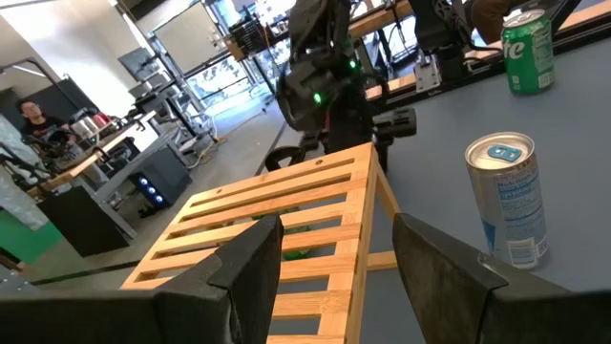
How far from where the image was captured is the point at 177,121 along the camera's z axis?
4334mm

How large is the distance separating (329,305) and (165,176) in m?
3.63

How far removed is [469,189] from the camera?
1.440ft

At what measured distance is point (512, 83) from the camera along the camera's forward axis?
553 mm

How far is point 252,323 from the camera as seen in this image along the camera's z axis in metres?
0.07

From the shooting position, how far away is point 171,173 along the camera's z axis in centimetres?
350.8

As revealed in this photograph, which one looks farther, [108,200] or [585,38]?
[108,200]

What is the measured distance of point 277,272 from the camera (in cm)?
9.6

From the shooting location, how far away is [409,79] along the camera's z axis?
0.82 metres

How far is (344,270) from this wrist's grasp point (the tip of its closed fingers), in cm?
9.5

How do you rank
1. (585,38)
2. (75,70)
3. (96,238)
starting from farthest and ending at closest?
1. (75,70)
2. (96,238)
3. (585,38)

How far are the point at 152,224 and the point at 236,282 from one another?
348.1 centimetres

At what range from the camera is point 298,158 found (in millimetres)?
750

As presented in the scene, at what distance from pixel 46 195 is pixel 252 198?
3.46 meters

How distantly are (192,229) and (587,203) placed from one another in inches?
17.31

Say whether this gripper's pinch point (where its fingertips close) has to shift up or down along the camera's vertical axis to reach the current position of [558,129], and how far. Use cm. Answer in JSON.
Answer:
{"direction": "up", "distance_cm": 8.6}

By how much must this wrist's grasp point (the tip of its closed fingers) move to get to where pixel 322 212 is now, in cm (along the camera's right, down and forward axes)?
(0.1, 1.2, 14.8)

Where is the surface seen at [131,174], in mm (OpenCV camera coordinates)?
(-1858, -9, 3214)

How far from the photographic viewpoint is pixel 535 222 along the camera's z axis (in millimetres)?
276

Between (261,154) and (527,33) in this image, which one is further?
(261,154)

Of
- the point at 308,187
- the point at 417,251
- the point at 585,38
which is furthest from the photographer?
the point at 585,38

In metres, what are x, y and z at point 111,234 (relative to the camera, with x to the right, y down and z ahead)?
(-1.905, 0.572, 2.952)

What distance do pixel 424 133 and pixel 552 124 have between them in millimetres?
206

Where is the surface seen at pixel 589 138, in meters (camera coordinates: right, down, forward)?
(0.374, -0.050, 0.406)

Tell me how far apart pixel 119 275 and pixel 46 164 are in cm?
131.0

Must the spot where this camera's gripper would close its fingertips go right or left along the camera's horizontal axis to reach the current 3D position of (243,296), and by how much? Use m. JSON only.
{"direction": "left", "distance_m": 0.024}

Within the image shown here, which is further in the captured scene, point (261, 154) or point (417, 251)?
point (261, 154)
